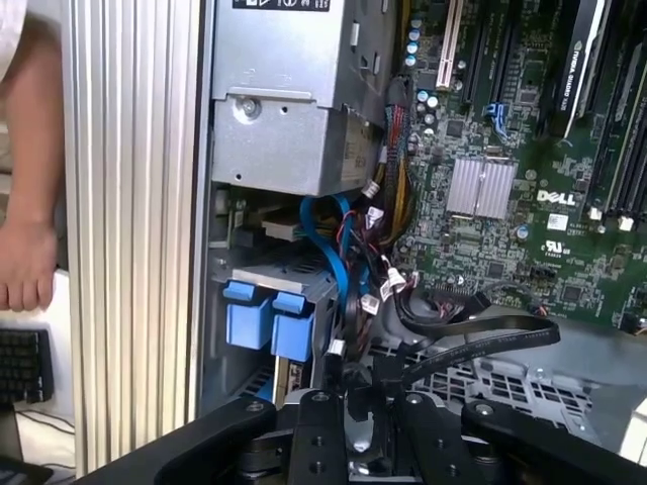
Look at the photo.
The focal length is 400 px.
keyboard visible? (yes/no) yes
